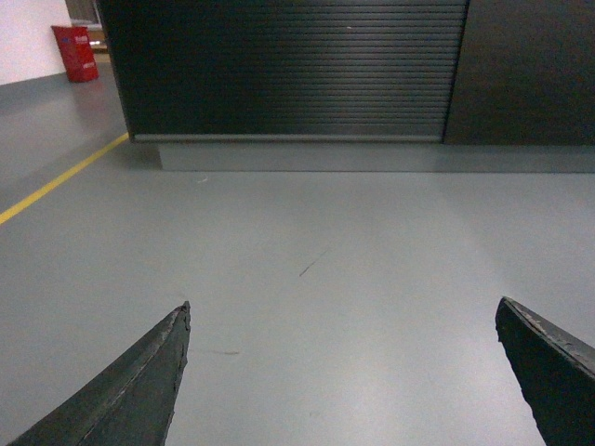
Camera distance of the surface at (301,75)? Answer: around 1.44 m
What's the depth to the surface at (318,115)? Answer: around 1.52 m
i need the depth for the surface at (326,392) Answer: around 0.74 m
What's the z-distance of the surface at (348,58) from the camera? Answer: around 1.41 m
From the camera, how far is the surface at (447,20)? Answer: around 1.33 m
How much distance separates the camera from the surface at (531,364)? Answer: around 0.08 m
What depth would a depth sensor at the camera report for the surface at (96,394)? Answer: around 0.07 m
